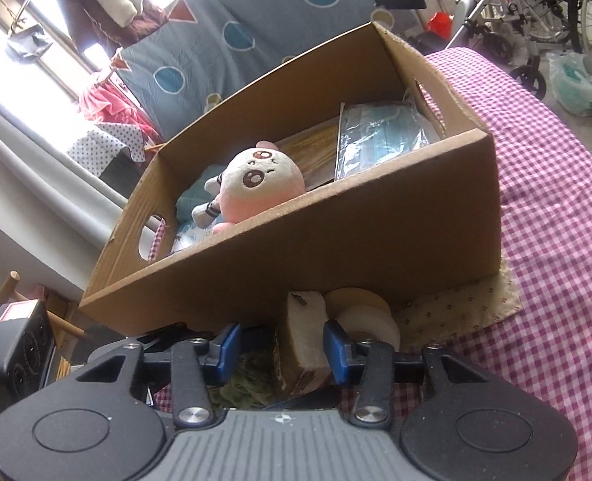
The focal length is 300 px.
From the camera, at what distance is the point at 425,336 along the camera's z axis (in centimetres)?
18.5

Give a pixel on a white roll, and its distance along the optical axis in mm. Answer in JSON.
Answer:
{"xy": [366, 319], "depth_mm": 173}

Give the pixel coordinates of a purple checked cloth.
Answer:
(548, 221)

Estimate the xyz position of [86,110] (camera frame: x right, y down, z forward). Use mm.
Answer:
(-1478, -958, 1636)

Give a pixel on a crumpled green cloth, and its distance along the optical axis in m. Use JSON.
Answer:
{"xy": [244, 388], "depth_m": 0.194}

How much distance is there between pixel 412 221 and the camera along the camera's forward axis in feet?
0.474

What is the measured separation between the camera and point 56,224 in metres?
0.935

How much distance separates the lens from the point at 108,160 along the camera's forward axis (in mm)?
1256

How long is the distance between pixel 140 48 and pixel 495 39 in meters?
1.902

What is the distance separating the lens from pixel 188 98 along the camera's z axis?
1695mm

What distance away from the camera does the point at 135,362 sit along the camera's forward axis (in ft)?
0.263

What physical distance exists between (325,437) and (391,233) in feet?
0.380

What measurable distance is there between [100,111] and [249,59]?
1.090 meters

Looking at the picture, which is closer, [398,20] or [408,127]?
[408,127]

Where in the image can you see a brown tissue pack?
(301,343)

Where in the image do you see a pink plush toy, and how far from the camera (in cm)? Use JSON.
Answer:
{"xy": [256, 185], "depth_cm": 27.6}

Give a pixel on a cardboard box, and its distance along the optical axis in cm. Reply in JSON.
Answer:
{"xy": [366, 238], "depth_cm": 15.5}

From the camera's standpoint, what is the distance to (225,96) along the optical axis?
1689 millimetres

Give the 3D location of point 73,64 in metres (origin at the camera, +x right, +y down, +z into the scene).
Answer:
(-1.747, -1.450, 1.623)

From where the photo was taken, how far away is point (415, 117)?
0.896ft

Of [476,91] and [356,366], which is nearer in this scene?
[356,366]

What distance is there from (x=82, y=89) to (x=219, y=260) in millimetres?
2496
